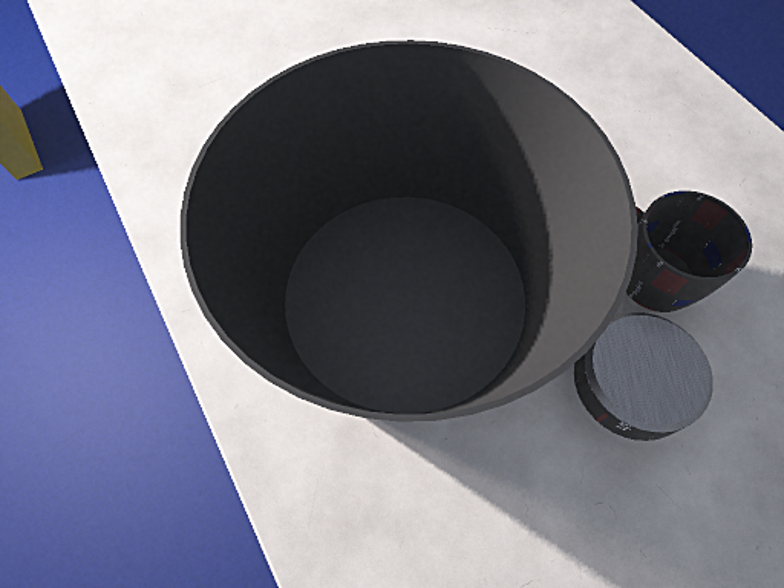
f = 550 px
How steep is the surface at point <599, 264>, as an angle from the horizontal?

about 76°

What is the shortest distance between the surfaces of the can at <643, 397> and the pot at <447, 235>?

about 3.1 cm

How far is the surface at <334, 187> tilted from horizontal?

about 75°

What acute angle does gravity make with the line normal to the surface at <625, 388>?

about 0°

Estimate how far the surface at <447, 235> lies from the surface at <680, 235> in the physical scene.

about 18.2 cm

